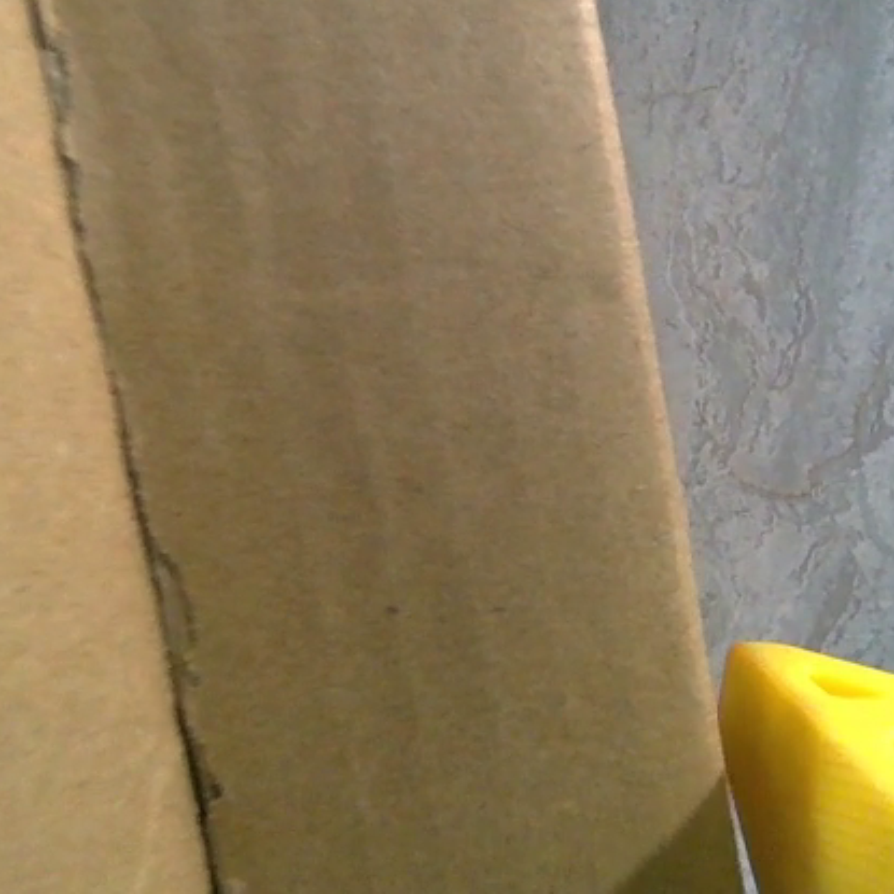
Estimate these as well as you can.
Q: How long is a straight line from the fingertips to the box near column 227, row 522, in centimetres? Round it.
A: 4 centimetres.
